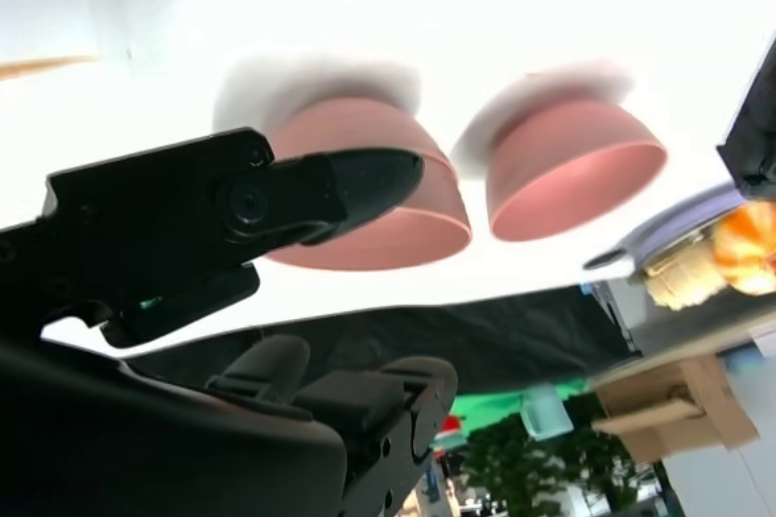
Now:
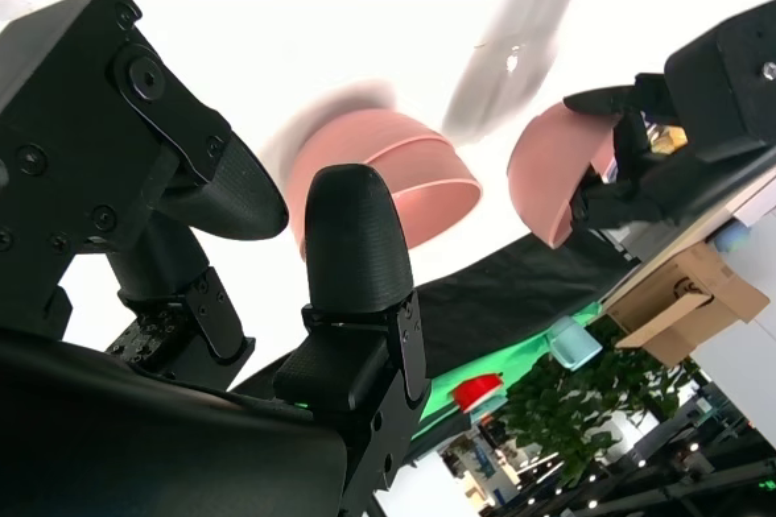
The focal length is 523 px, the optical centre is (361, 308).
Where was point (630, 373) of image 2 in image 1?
[599, 454]
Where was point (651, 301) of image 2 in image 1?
[643, 394]
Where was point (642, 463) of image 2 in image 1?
out of view
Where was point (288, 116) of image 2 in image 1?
[284, 79]
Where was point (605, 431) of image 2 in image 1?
[555, 501]
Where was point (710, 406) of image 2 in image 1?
[666, 512]
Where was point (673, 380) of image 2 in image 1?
[639, 476]
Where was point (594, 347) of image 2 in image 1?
[565, 425]
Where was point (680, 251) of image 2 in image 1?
[689, 357]
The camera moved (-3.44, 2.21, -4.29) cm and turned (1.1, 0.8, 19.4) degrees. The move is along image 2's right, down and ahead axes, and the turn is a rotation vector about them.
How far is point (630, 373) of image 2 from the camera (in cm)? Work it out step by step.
In image 1: (599, 454)
Lens distortion: small
Corrected for the turn = (599, 454) rotated by (-1.1, -0.8, -19.4) degrees = (628, 378)
Disparity in y = 378 - 373 = 5 px, too small to triangulate
Depth ≈ 399.0 cm
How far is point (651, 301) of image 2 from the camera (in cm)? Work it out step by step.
In image 1: (643, 394)
Lens distortion: small
Corrected for the turn = (643, 394) rotated by (-1.1, -0.8, -19.4) degrees = (648, 307)
Disparity in y = 307 - 301 = 6 px, too small to triangulate
Depth ≈ 200.0 cm
